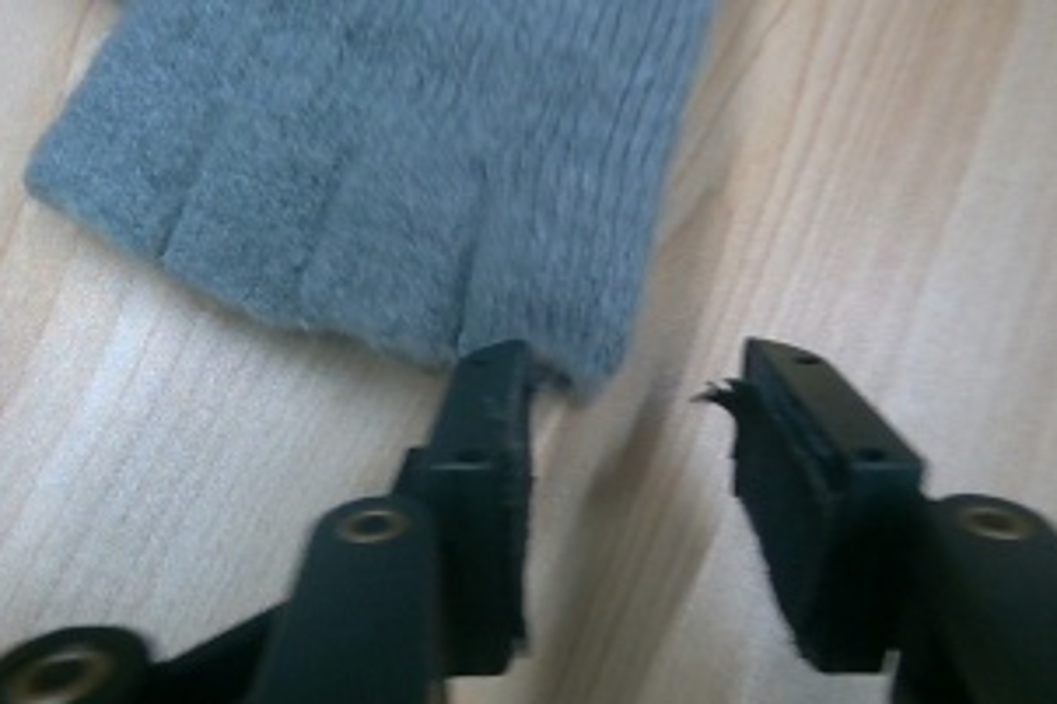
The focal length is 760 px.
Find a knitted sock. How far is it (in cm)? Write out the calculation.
Pixel: (376, 162)
Opposite edges: (72, 100), (656, 196)
Size in the image = √((656 - 72)² + (196 - 100)²) = 592 px
Actual size ≈ 9.4 cm
Depth = focal length · actual size / size in the image = 760 · 9.4 / 592 = 12.1 cm
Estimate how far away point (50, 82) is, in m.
0.125
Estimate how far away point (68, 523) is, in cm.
11.2
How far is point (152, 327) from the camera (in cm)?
11.8
